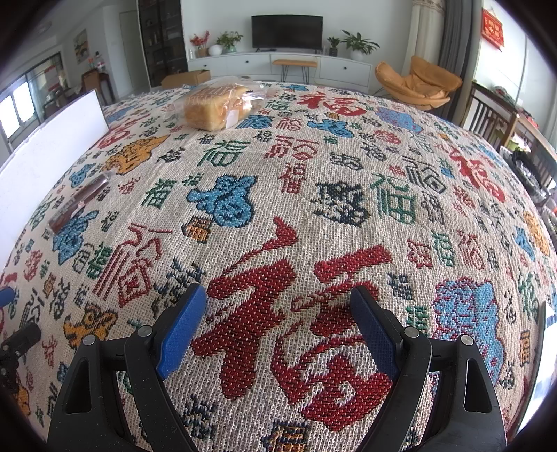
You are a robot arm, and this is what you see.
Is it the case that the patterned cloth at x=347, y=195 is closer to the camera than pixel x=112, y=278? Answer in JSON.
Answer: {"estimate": false}
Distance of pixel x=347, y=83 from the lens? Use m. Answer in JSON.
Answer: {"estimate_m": 1.976}
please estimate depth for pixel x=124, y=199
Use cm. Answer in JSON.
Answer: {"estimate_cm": 16.9}
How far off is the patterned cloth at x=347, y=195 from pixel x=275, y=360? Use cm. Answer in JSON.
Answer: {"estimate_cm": 13.2}
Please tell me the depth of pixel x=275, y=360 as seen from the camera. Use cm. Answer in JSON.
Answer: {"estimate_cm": 9.4}
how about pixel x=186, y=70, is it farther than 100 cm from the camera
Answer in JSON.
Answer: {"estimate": true}
